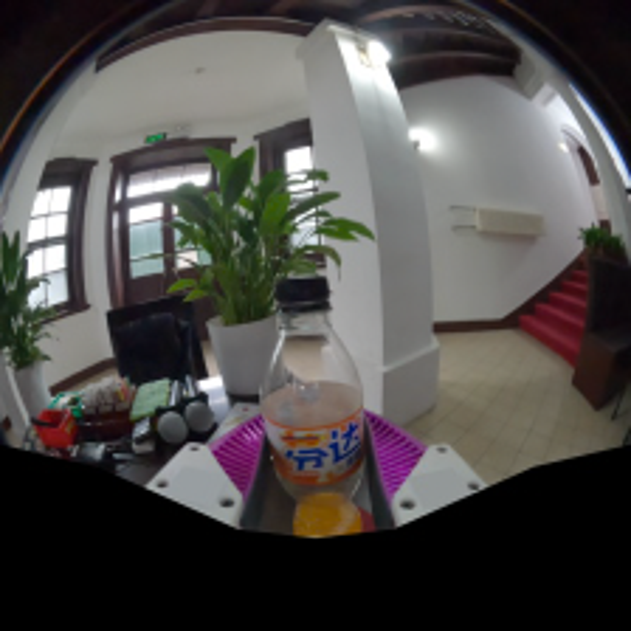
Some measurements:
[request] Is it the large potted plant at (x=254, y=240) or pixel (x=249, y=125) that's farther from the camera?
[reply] pixel (x=249, y=125)
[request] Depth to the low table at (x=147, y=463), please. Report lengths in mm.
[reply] about 250 mm
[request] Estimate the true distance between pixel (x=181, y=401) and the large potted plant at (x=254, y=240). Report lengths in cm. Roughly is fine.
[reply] about 35 cm
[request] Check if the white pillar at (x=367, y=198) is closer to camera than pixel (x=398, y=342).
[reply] yes
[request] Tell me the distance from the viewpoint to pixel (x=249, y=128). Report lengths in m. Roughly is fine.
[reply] about 2.94 m
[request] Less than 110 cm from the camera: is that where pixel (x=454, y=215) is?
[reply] no
